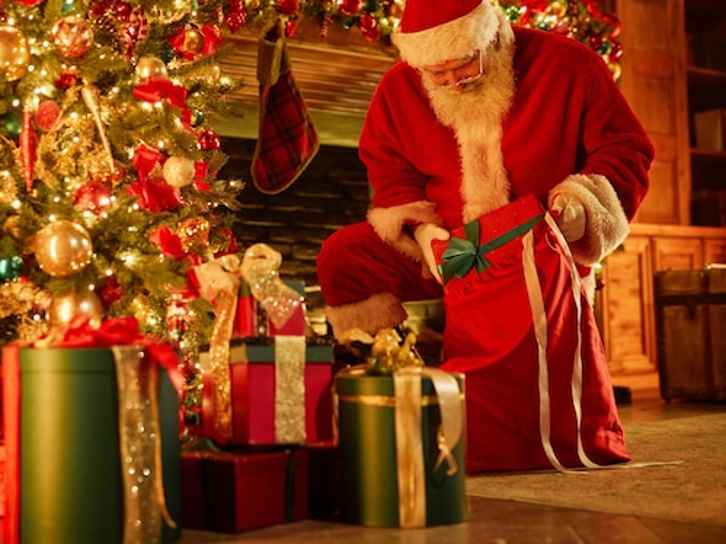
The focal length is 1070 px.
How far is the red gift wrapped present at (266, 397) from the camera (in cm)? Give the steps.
Opposite edges: (203, 392), (332, 392)
True size ≈ 21.9 cm
Size in pixels = 332 − 203 = 129 px
Depth = focal length × true size ÷ size in pixels = 1070 × 21.9 ÷ 129 = 181.7 cm
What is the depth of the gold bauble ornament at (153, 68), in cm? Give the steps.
Opposite edges: (134, 70), (167, 70)
True size ≈ 7.2 cm
Size in pixels = 167 − 134 = 33 px
Depth = focal length × true size ÷ size in pixels = 1070 × 7.2 ÷ 33 = 233.5 cm
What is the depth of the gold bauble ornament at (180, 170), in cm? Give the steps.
Opposite edges: (161, 171), (195, 171)
True size ≈ 7.3 cm
Size in pixels = 195 − 161 = 34 px
Depth = focal length × true size ÷ size in pixels = 1070 × 7.3 ÷ 34 = 229.7 cm
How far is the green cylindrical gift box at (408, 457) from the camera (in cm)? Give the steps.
Opposite edges: (400, 369), (401, 528)
True size ≈ 26.3 cm
Size in pixels = √((401 − 400)² + (528 − 369)²) = 159 px
Depth = focal length × true size ÷ size in pixels = 1070 × 26.3 ÷ 159 = 177.0 cm
